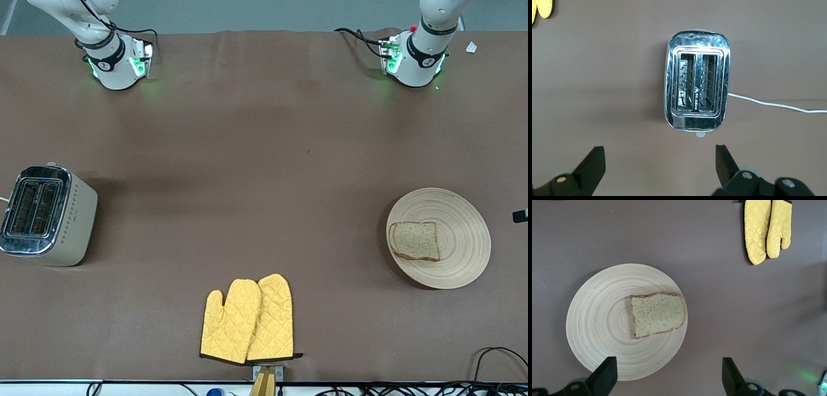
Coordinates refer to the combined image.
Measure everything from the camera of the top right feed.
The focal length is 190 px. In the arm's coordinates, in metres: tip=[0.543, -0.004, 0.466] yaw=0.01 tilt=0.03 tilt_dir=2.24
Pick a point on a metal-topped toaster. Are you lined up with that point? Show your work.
Metal-topped toaster: at (698, 82)
Spot straight below the gripper: (669, 93)
Error right in the picture ≈ 0.072 m
Error up in the picture ≈ 0.025 m
Picture right, in the arm's axes = (cos(yaw), sin(yaw)) = (cos(0.01), sin(0.01)) = (1.000, 0.010)
Picture up, in the arm's axes = (-sin(yaw), cos(yaw)) = (-0.010, 1.000)
Move = error right × picture right + error up × picture up = 0.072 × (1.000, 0.010) + 0.025 × (-0.010, 1.000) = (0.072, 0.026) m
New position = tip + move = (0.543, -0.004) + (0.072, 0.026) = (0.615, 0.022) m
Length of the move = √(0.072² + 0.026²) = 0.077 m
Lined up (within 0.02 m)? 0.077 ≥ 0.02, so no
